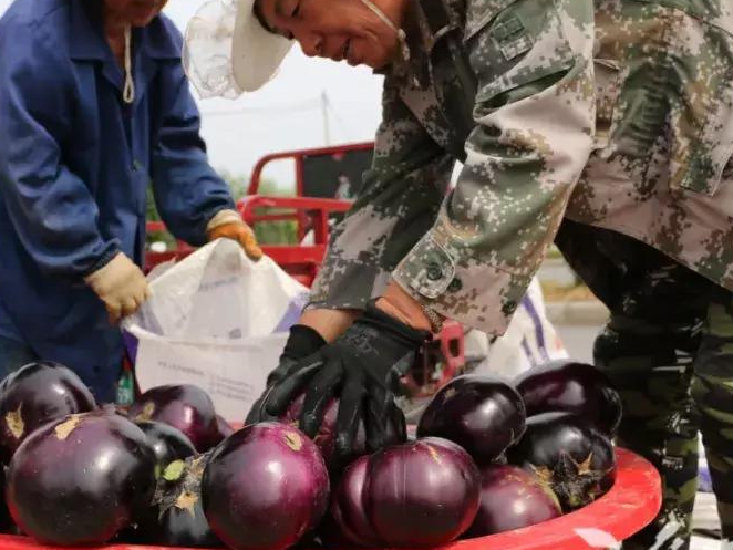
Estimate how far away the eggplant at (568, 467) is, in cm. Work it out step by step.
Edge pixels: (521, 437), (610, 488)
Physical size ≈ 18.1 cm
Apparent size = √((610 − 521)² + (488 − 437)²) = 103 px
Focal length ≈ 1100 px
Distance = focal length × physical size / apparent size = 1100 × 18.1 / 103 = 193.3 cm
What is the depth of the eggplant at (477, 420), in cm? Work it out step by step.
Edge pixels: (433, 396), (520, 437)
Physical size ≈ 17.4 cm
Apparent size = √((520 − 433)² + (437 − 396)²) = 96 px
Distance = focal length × physical size / apparent size = 1100 × 17.4 / 96 = 199.4 cm
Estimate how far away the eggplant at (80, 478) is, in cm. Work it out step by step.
Edge pixels: (5, 481), (155, 480)
Physical size ≈ 22.0 cm
Apparent size = √((155 − 5)² + (481 − 480)²) = 150 px
Distance = focal length × physical size / apparent size = 1100 × 22.0 / 150 = 161.3 cm
